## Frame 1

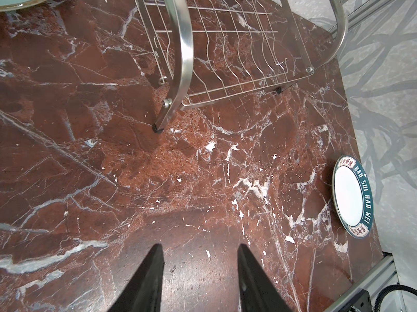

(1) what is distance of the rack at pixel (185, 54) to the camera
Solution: 0.137 m.
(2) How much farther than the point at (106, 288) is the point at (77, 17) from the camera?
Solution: 0.030 m.
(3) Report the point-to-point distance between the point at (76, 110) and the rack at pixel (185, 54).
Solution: 0.164 m.
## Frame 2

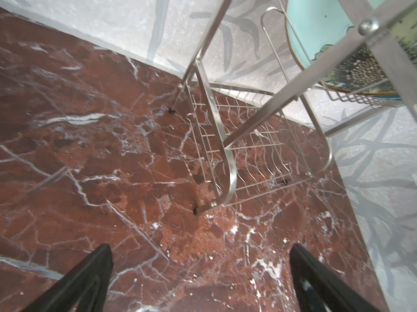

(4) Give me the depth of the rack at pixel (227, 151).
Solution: 0.257 m.
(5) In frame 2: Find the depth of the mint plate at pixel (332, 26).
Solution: 0.200 m.
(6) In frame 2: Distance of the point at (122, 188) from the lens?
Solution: 0.308 m.
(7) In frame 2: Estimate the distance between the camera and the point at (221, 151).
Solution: 0.261 m.
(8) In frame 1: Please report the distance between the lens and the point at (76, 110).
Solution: 0.211 m.
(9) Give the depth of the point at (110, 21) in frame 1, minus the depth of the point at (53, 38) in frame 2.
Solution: -0.093 m.
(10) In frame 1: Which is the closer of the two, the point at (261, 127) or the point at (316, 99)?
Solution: The point at (261, 127).
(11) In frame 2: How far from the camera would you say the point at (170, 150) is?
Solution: 0.381 m.
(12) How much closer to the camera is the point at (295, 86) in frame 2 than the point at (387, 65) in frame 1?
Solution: 0.391 m.
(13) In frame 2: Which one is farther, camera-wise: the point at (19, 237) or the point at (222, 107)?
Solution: The point at (222, 107).
